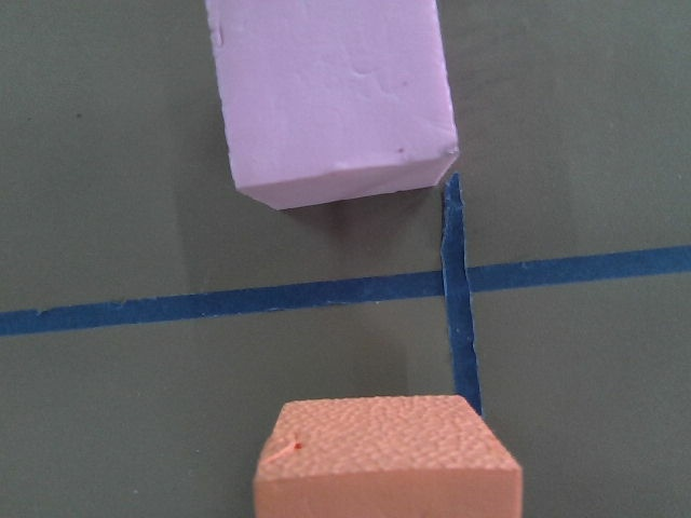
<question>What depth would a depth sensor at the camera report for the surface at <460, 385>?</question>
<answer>0.191m.</answer>
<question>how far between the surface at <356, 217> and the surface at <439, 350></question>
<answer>0.060m.</answer>
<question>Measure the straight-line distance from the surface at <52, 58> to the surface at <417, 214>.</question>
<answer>0.159m.</answer>
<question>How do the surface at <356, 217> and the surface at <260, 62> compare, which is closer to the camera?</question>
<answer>The surface at <260, 62>.</answer>
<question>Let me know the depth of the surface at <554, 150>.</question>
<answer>0.190m.</answer>
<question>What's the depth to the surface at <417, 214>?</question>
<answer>0.193m.</answer>
